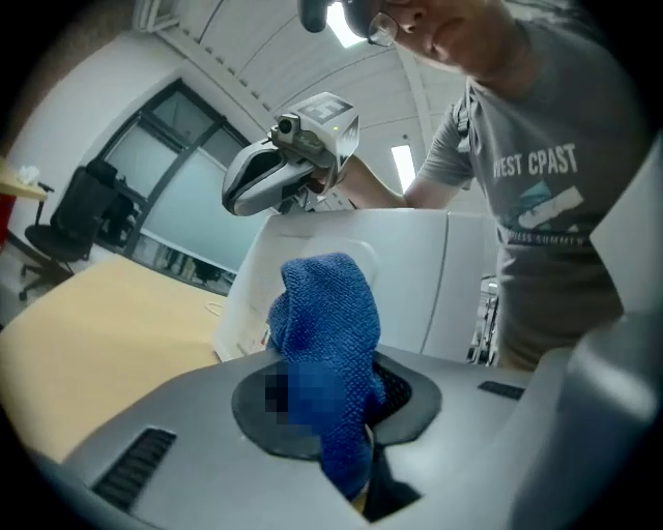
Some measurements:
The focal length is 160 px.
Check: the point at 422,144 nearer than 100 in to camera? yes
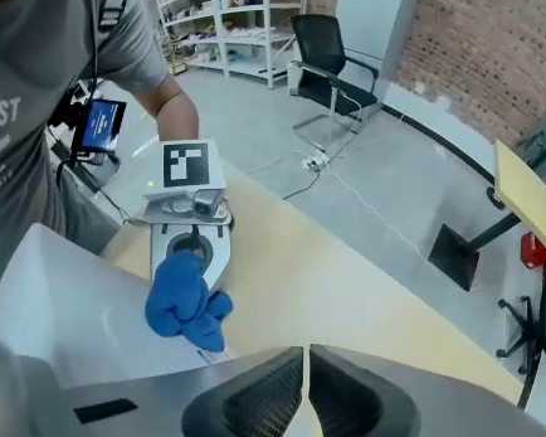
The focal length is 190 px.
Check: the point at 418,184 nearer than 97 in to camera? yes
